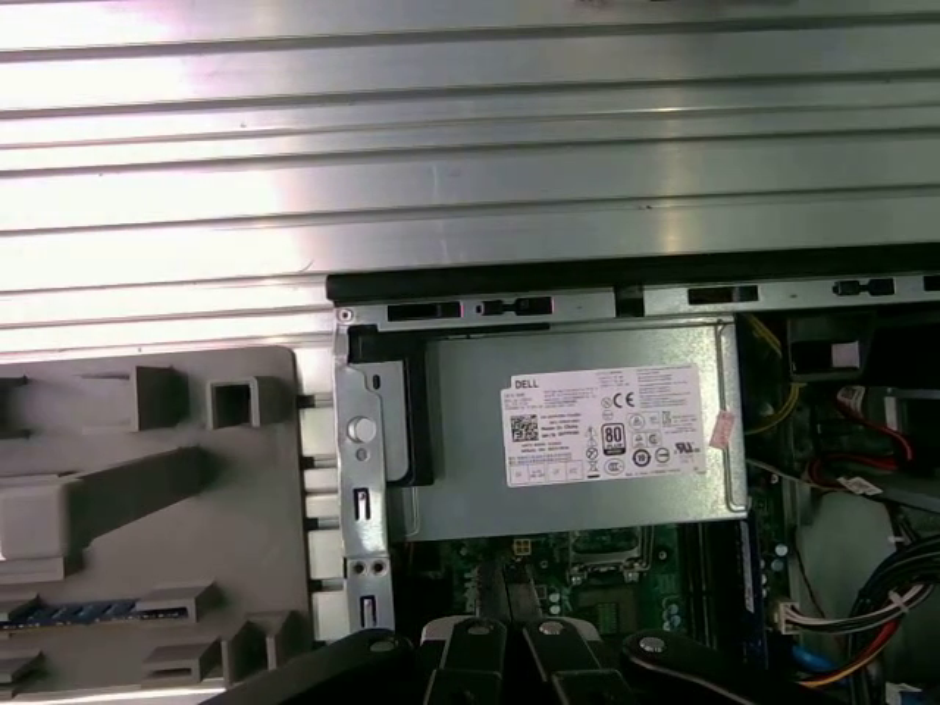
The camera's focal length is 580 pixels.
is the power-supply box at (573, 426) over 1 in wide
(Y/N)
Y
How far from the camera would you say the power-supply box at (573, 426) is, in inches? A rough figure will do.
9
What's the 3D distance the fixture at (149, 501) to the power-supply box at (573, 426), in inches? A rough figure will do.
9
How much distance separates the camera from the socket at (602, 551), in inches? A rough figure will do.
14
